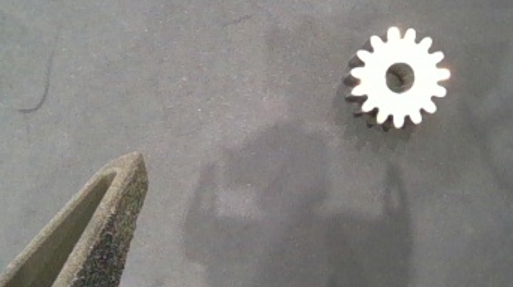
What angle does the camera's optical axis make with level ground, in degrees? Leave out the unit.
87

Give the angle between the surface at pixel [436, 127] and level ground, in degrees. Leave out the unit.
0

